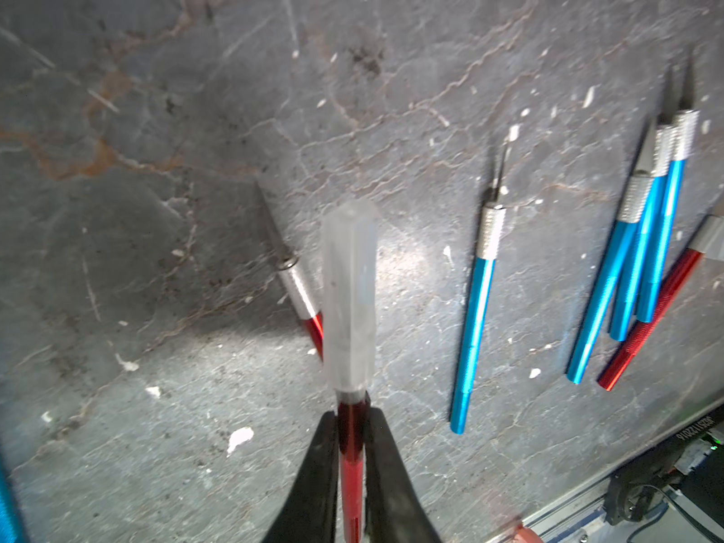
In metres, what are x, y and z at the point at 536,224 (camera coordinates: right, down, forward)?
(0.076, -0.019, 0.135)

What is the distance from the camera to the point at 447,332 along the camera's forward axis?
0.141m

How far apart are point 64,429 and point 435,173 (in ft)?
0.481

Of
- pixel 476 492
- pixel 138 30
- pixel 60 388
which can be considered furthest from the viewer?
pixel 476 492

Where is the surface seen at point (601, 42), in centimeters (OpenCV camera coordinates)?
(8.8, -7.9, 11.1)

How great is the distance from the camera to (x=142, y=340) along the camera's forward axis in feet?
0.310

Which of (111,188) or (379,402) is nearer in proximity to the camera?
(111,188)

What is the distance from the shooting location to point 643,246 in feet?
0.517

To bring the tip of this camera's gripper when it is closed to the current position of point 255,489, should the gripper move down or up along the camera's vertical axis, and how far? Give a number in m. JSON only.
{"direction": "down", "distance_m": 0.043}

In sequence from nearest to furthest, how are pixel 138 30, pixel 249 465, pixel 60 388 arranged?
1. pixel 138 30
2. pixel 60 388
3. pixel 249 465

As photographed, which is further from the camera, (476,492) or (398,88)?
(476,492)

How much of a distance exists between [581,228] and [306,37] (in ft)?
0.464

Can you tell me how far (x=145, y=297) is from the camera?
9.0 centimetres

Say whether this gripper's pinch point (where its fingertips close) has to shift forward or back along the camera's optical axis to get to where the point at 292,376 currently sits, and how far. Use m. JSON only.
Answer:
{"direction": "forward", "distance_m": 0.023}

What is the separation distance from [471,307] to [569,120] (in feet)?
0.258

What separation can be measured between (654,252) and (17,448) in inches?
11.06

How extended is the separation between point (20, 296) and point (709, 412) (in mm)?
499

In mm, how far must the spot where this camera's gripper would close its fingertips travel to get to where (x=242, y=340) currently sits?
47

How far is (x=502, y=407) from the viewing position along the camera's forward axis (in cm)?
18.1

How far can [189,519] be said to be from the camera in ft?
0.426

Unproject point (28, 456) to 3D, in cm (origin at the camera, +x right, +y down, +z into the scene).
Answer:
(-10.7, 5.5, 9.6)

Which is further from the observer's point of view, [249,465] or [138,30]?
[249,465]

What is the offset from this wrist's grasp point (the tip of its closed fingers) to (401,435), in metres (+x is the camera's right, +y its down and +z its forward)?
(0.023, 0.030, 0.061)

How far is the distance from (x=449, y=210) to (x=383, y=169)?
0.105 ft

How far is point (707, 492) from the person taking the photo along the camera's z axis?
0.928 feet

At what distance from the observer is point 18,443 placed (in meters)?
0.093

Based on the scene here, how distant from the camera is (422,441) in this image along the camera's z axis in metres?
0.166
